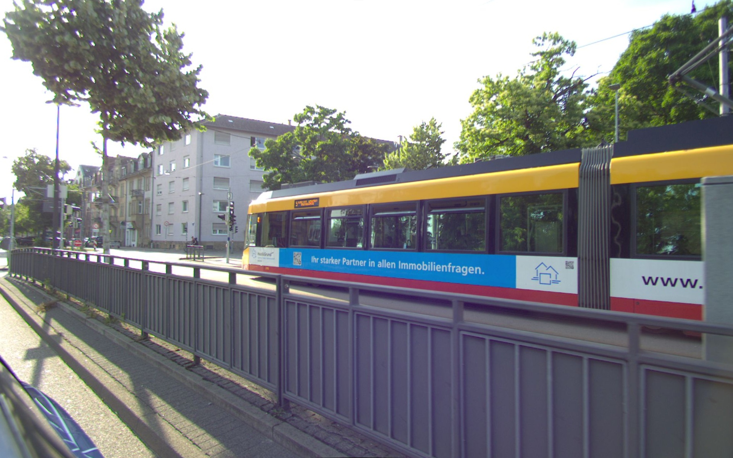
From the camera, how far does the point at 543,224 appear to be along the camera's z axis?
766 centimetres

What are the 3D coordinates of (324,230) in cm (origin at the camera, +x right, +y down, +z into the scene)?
(-110, 8, 1159)

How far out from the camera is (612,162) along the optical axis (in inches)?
266

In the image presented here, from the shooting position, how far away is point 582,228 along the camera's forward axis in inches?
274

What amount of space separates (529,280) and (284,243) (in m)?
8.51

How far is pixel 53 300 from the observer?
7.51 m

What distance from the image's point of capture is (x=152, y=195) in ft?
189

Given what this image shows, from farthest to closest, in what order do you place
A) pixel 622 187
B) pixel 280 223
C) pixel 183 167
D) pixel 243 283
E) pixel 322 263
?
pixel 183 167
pixel 280 223
pixel 243 283
pixel 322 263
pixel 622 187

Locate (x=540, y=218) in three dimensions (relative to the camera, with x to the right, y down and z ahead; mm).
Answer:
(3619, -171, 7686)

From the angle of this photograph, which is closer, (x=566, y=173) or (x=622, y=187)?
(x=622, y=187)

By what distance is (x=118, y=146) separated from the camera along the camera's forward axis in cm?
795

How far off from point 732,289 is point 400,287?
601cm

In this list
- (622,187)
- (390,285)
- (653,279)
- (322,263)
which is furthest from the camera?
(322,263)

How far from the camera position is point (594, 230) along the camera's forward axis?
6893mm

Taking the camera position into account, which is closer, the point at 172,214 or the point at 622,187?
the point at 622,187

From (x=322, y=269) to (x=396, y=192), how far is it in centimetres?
346

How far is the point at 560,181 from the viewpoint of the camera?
7221mm

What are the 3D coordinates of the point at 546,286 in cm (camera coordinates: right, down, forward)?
(353, 110, 727)

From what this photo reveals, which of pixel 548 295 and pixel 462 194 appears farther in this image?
pixel 462 194

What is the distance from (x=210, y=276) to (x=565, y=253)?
13.7 meters

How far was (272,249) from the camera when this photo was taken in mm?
13359

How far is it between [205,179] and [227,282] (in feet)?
126

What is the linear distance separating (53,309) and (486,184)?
888 centimetres
